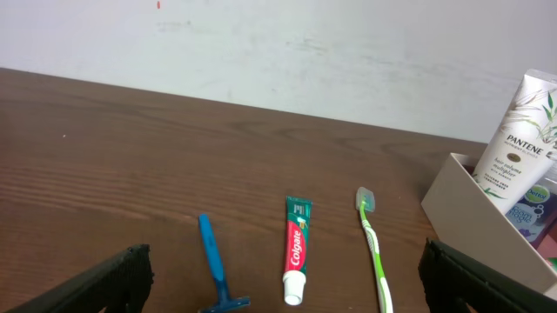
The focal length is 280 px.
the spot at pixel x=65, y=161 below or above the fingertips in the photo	Above
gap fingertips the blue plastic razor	18.1 centimetres
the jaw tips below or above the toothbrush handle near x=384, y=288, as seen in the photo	Above
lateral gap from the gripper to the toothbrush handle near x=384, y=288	Right 10.1 centimetres
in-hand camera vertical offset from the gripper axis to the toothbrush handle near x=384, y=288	Down 16.3 centimetres
